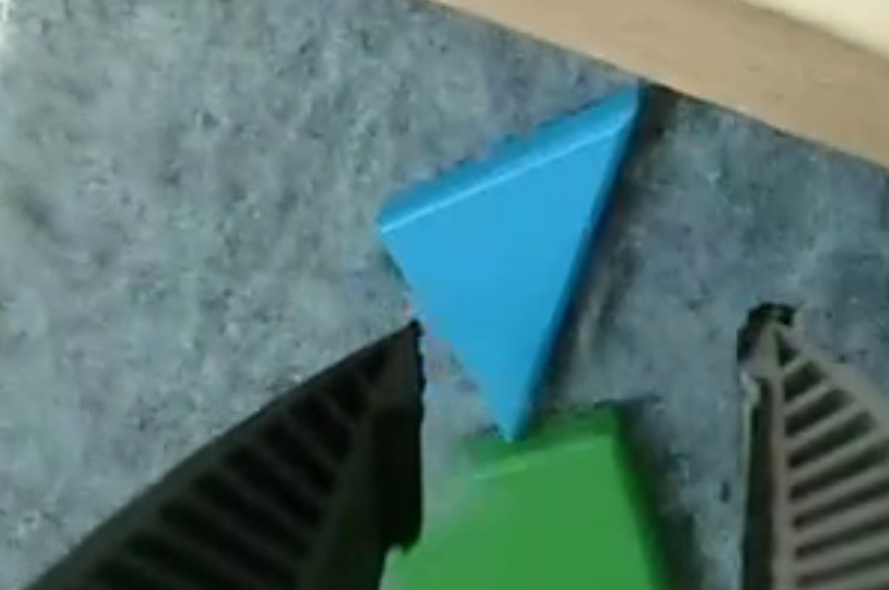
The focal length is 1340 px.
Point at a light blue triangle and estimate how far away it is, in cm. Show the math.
Pixel: (514, 239)
Edge pixels: (397, 196), (587, 267)
Span in the image = √((587 − 397)² + (267 − 196)²) = 203 px
Physical span ≈ 2.4 cm
Distance from the camera = focal length × physical span ÷ span in the image = 1340 × 2.4 ÷ 203 = 15.8 cm
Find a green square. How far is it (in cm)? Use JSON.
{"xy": [535, 555], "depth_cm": 17.0}
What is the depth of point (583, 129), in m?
0.150
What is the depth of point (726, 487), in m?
0.176
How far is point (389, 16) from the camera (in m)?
0.155
